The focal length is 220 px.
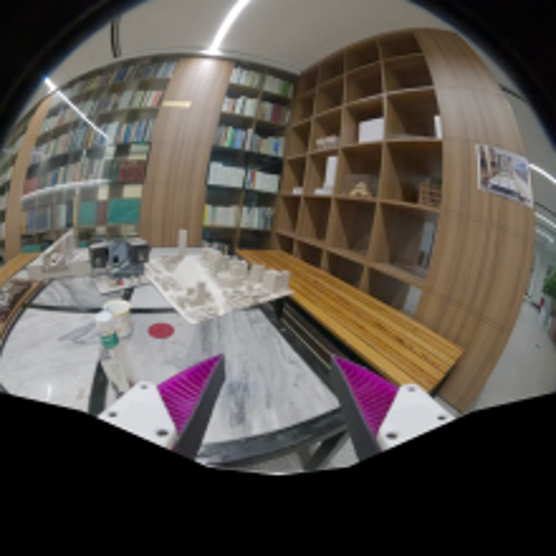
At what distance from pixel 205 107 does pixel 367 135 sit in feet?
6.135

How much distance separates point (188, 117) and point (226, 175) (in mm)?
923

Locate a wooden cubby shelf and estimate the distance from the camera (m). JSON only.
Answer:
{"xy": [375, 157], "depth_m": 1.720}

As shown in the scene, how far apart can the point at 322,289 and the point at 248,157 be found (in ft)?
7.588

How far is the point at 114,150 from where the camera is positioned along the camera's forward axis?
5.458 feet

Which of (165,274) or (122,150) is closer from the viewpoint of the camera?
(165,274)

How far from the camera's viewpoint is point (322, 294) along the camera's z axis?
1405 millimetres

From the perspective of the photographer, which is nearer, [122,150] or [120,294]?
[120,294]

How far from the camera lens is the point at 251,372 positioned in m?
0.537

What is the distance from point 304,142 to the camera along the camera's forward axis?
2596mm

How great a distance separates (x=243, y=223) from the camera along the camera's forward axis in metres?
2.722

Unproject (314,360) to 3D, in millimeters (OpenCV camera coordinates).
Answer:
(116, 260, 661)

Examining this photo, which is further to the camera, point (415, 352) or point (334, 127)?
point (334, 127)

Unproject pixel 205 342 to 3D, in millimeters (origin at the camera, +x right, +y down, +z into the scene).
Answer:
(-218, 196, 627)

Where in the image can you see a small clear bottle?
(112, 329)

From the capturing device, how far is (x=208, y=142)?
6.993 ft

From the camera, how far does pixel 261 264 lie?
1.922 meters

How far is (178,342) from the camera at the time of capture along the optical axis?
597mm

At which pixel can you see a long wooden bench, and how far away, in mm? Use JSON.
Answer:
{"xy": [370, 324], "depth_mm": 1069}

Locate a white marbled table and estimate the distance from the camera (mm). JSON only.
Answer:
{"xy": [261, 360], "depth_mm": 596}

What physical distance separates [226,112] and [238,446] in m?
2.958
